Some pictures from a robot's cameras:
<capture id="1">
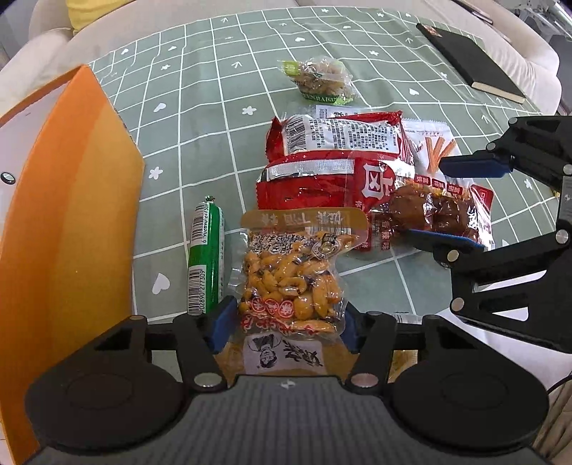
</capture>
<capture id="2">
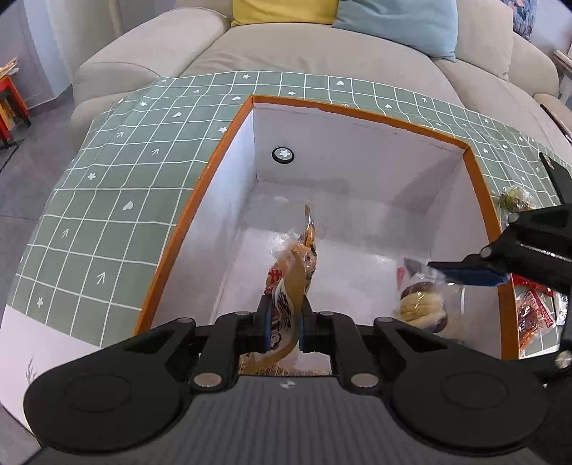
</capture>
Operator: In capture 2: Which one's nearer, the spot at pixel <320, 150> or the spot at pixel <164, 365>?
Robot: spot at pixel <164, 365>
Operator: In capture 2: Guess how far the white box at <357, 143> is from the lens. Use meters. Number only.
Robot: 0.237
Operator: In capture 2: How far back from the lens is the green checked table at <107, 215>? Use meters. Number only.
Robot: 0.278
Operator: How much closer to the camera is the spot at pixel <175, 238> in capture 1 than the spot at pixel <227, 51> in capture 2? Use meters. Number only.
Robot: 0.349
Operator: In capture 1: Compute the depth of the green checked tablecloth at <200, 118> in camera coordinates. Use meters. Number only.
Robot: 0.233
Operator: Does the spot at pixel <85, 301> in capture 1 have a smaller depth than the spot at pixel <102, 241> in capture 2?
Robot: yes
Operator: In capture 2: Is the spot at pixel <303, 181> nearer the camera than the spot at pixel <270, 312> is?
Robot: no
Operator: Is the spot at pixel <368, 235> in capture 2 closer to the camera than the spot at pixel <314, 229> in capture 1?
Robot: no
